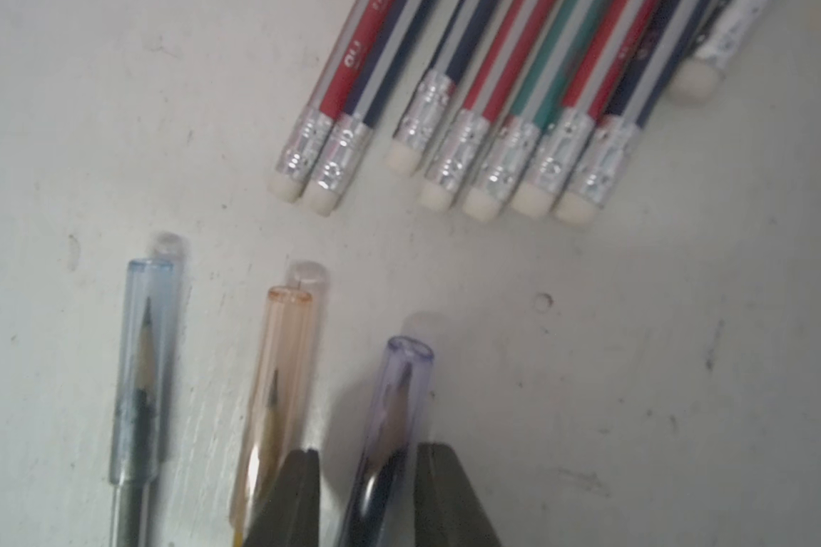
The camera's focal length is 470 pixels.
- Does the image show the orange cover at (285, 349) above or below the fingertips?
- The orange cover at (285, 349) appears above the fingertips in the image.
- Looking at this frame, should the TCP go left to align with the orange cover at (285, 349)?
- yes
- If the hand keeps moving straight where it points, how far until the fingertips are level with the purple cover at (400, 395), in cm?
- Roughly 0.8 cm.
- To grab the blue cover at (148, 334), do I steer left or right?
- The blue cover at (148, 334)? left.
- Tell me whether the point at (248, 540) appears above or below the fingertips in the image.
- In the image, the point at (248, 540) is below the fingertips.
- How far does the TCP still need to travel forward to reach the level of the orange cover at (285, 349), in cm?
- Roughly 1.9 cm ahead of the tips.
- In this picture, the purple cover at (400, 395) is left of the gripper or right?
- Right, I think.
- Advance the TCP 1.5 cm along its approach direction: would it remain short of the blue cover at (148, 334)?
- yes
